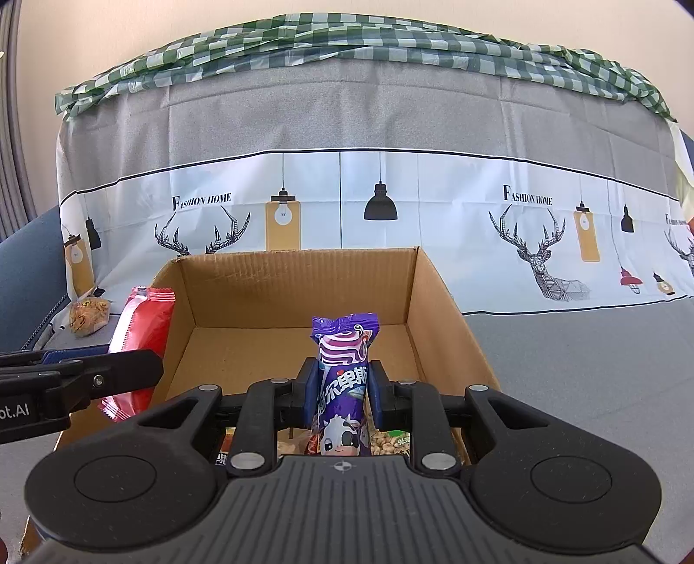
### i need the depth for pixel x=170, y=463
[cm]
5.1cm.

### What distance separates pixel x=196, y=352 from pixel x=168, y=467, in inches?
I'd say 13.0in.

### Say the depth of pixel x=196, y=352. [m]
Somewhere near 0.347m.

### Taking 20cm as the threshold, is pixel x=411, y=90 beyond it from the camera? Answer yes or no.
Yes

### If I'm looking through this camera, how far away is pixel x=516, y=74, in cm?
47.3cm or so.

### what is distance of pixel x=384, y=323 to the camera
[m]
Its depth is about 0.391m.

